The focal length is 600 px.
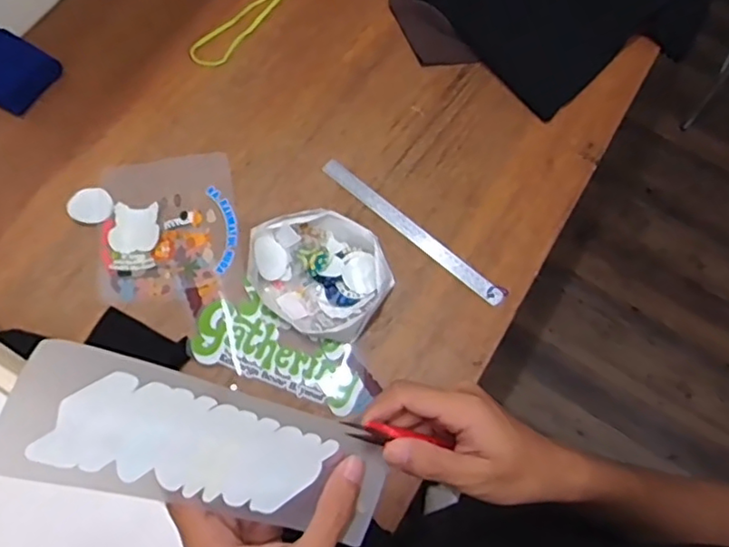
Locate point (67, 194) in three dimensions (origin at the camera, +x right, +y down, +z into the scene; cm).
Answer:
(-43.9, -11.7, 91.2)

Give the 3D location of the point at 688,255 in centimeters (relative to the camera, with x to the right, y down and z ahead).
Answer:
(96.7, -5.4, 173.8)

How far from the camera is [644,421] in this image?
159.2 centimetres

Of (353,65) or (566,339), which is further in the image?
(566,339)

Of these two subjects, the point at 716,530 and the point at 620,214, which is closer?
the point at 716,530

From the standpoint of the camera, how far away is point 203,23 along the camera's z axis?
1.01 meters

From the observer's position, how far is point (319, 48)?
3.261ft

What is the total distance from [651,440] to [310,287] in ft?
3.94

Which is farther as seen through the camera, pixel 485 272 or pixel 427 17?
pixel 427 17

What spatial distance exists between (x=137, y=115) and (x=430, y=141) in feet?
1.52

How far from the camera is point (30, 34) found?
40.04 inches

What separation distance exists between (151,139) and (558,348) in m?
1.20

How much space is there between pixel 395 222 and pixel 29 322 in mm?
528

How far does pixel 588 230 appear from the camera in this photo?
1.75m

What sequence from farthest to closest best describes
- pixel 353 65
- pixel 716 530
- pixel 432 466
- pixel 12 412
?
pixel 353 65 > pixel 716 530 > pixel 432 466 > pixel 12 412

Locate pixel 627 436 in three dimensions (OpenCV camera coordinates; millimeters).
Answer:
(710, 440, 1578)

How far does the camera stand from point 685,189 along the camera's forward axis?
180.9cm

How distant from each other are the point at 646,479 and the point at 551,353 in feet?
4.23

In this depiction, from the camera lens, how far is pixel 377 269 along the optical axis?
830mm

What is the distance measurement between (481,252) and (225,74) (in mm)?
503

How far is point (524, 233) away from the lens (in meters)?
0.90

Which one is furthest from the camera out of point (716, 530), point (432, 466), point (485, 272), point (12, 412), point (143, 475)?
point (485, 272)

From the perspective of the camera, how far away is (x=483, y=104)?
972 millimetres
